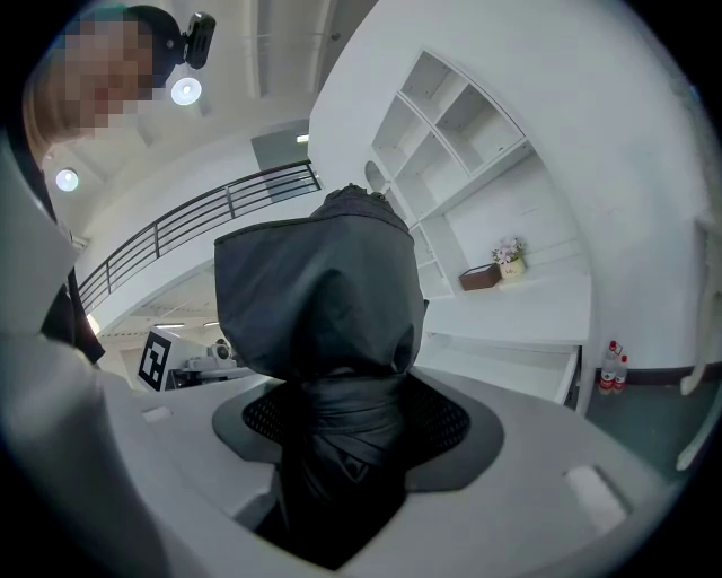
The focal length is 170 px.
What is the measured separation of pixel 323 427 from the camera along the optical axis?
75 millimetres

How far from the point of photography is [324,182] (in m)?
2.517

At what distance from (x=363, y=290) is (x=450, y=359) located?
28.27 inches

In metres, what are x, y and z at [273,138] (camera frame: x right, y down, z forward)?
(-2.217, -3.798, 3.274)

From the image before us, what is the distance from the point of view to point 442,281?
4.108 feet

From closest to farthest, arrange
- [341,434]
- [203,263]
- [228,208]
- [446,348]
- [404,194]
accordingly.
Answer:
[341,434] → [446,348] → [404,194] → [203,263] → [228,208]

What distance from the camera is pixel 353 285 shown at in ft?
0.248

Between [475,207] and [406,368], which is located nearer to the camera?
[406,368]

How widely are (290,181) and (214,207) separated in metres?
1.378

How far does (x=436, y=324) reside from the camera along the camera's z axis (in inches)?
28.30

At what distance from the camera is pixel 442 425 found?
64 millimetres

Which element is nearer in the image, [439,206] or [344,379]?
[344,379]

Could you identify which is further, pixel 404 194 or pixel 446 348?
pixel 404 194

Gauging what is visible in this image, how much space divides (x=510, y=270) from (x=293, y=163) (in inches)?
145.04

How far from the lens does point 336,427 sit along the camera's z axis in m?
0.073

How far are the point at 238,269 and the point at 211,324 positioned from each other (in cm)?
565.1

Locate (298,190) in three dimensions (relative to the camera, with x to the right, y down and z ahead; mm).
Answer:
(-1083, -1687, 2678)

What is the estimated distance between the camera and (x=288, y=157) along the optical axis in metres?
3.356

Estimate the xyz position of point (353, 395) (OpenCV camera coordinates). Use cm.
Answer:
(-0.3, 5.4, 7.5)

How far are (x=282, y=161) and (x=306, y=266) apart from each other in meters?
4.681

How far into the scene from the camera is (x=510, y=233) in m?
0.687

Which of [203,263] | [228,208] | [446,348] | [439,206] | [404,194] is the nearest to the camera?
[446,348]

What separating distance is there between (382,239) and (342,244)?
0.021 m
